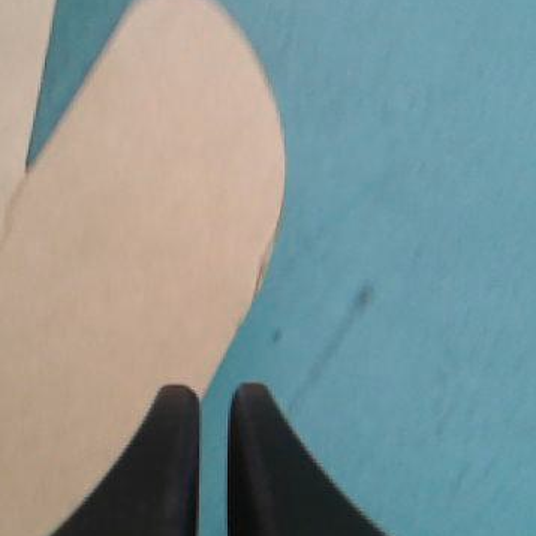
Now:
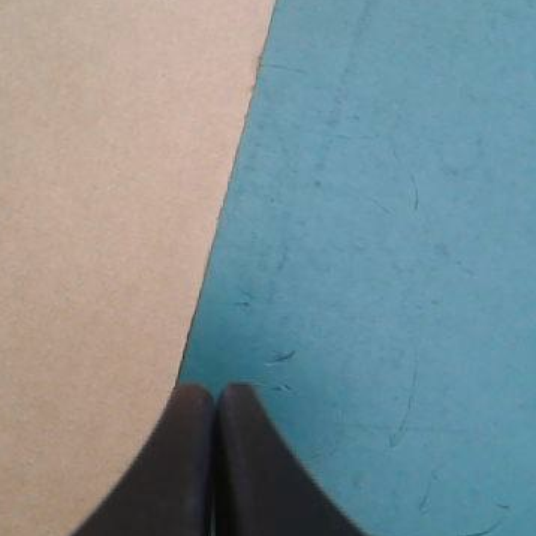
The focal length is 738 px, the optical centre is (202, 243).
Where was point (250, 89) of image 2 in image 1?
hidden
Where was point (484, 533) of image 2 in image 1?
out of view
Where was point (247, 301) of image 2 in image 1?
out of view
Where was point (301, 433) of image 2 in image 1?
out of view
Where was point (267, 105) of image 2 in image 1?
hidden
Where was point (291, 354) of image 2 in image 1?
out of view
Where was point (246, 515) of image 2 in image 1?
on the gripper
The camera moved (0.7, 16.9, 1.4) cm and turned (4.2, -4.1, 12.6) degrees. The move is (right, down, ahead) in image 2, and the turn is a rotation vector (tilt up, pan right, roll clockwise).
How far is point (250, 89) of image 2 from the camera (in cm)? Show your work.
In image 1: hidden, so can't triangulate
Depth ~ 26.6 cm
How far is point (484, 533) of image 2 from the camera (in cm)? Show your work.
In image 1: out of view, so can't triangulate
Depth ~ 25.1 cm
